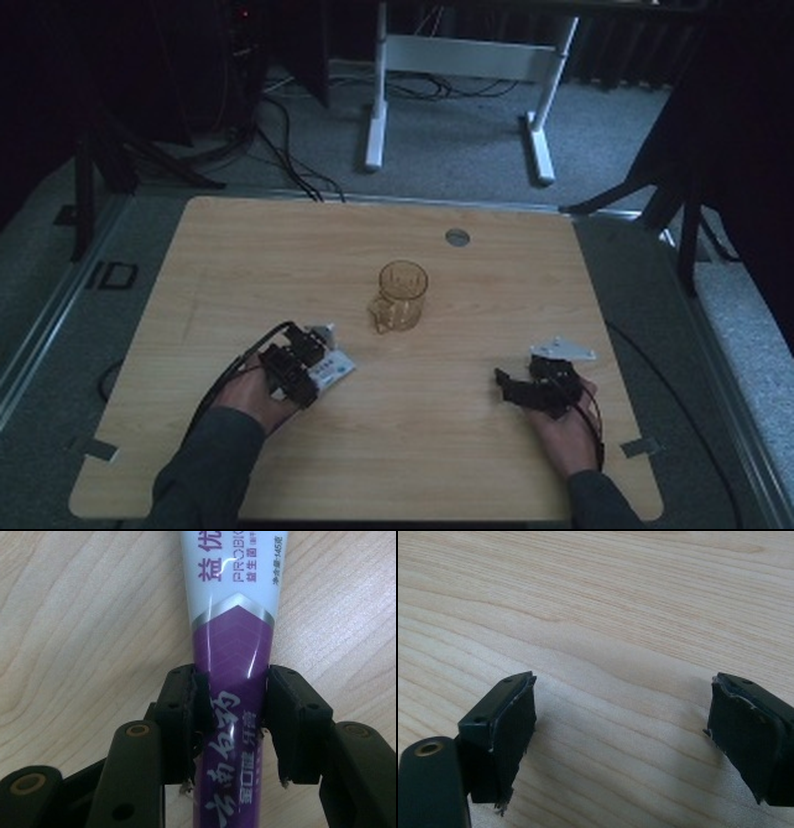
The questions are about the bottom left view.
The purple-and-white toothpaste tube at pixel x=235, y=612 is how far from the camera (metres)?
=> Its depth is about 0.081 m.
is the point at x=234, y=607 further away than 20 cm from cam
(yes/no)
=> no
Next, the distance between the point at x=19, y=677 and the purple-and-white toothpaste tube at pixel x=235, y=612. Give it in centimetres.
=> Somewhere around 10.5 cm.
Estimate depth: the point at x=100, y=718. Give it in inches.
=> It's 5.0 in away.
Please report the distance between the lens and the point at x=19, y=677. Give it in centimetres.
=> Estimated at 12.5 cm.
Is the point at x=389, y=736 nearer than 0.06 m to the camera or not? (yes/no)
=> no
